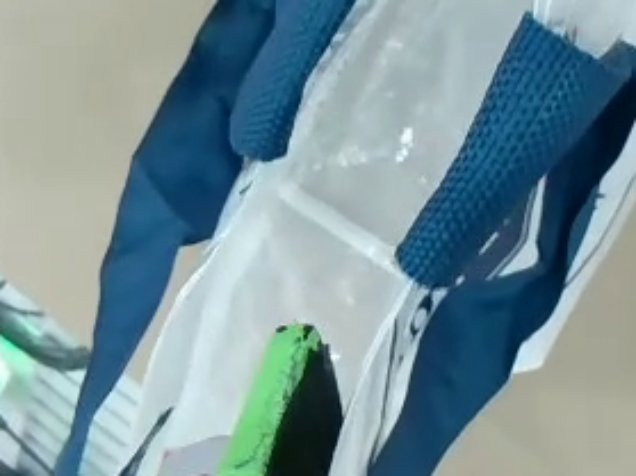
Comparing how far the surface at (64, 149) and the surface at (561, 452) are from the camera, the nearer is the surface at (561, 452).
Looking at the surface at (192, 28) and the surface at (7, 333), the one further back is the surface at (7, 333).
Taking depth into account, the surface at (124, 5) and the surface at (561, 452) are 13.6 inches apart.
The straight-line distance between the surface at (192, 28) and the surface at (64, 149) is 4.7 inches.
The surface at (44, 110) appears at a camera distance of 19.3 inches.
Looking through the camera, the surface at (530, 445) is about 17.0 inches away.
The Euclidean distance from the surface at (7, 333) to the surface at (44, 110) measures 13.5 inches.
